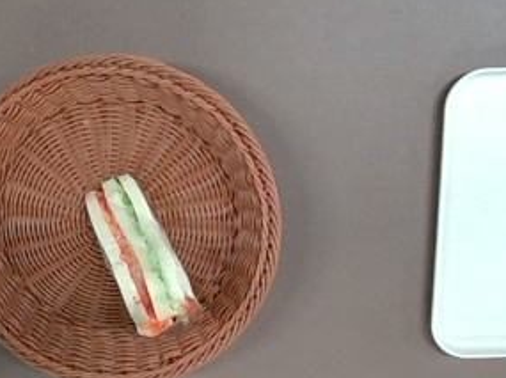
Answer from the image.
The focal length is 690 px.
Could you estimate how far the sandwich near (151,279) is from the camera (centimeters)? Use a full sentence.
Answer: In camera coordinates, the sandwich near (151,279) has a depth of 55.3 centimeters.
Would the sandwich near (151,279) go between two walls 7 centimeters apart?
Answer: Yes.
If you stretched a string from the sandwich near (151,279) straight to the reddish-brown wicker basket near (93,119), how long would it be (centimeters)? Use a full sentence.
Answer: Taking depth into account, the sandwich near (151,279) and the reddish-brown wicker basket near (93,119) are 16.2 centimeters apart.
